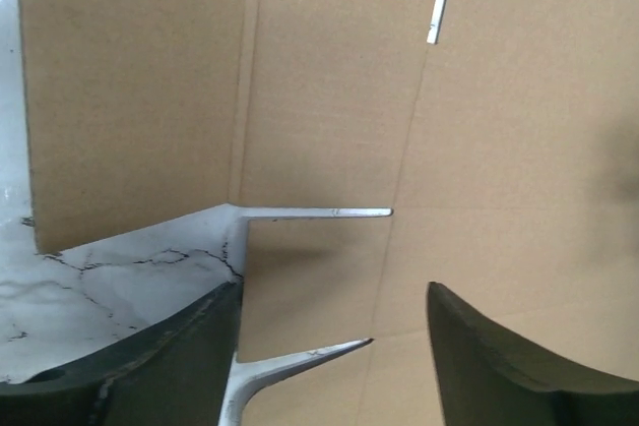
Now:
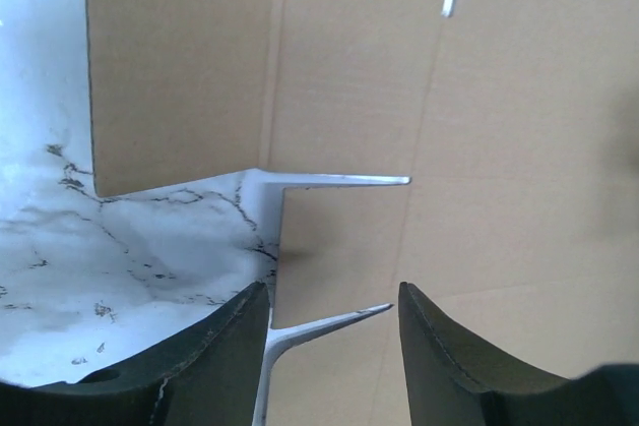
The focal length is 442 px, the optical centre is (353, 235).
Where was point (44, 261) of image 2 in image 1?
[23, 333]
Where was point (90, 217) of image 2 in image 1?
[71, 285]
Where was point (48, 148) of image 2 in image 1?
[22, 221]
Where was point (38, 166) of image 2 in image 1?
[12, 239]
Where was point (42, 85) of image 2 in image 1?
[13, 158]
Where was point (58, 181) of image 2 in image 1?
[35, 252]
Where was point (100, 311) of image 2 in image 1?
hidden
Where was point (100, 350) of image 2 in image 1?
hidden
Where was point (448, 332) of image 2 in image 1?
on the gripper
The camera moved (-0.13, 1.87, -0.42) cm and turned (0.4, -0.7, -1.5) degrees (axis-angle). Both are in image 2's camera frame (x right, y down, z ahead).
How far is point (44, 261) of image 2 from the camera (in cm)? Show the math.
Match in image 1: (23, 333)
Lens distortion: small
Without the rotation = (23, 333) rotated by (-0.4, 0.7, 1.5) degrees = (28, 327)
Disparity in y = 327 - 261 = 66 px
Pixels from centre = 327 - 235 = 92 px
Depth = (focal length · move down - pixels from centre · move ahead) / disparity = (442 · 1.87 - 92 · (-0.42)) / 66 = (826.54 - (-38.64)) / 66 = 865.18 / 66 = 13.1 cm
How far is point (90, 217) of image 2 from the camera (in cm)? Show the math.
Match in image 1: (71, 285)
Lens distortion: small
Without the rotation = (71, 285) rotated by (-0.4, 0.7, 1.5) degrees = (77, 280)
Disparity in y = 280 - 217 = 63 px
Pixels from centre = 280 - 235 = 45 px
Depth = (focal length · move down - pixels from centre · move ahead) / disparity = (442 · 1.87 - 45 · (-0.42)) / 63 = (826.54 - (-18.9)) / 63 = 845.44 / 63 = 13.4 cm
